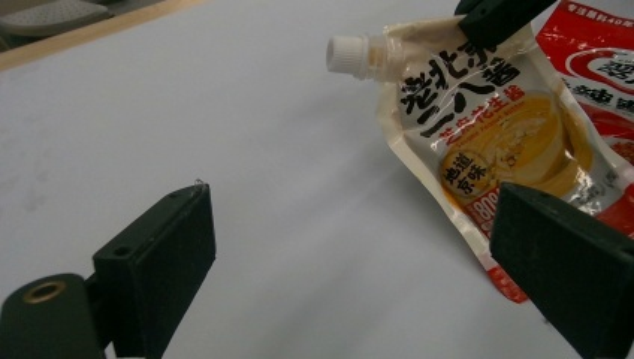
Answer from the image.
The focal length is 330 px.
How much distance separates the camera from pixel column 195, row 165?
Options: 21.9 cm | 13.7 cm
21.9 cm
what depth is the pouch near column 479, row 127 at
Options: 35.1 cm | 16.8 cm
16.8 cm
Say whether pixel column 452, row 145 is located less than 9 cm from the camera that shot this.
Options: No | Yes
No
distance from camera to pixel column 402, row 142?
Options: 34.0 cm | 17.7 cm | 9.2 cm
17.7 cm
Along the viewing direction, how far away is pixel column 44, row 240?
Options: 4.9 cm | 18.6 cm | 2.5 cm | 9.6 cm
18.6 cm
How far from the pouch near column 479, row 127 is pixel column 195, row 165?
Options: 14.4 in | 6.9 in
6.9 in
